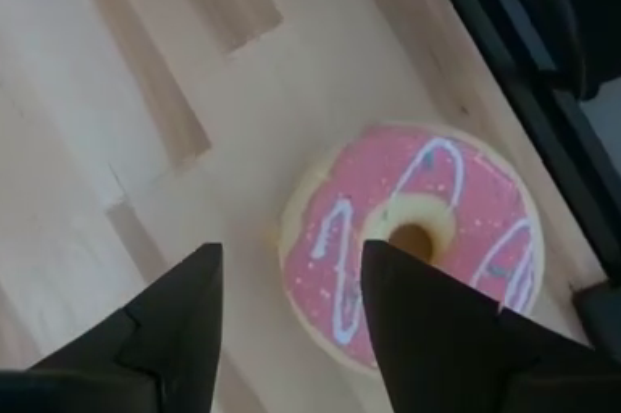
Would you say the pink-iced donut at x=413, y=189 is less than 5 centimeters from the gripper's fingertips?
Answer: No.
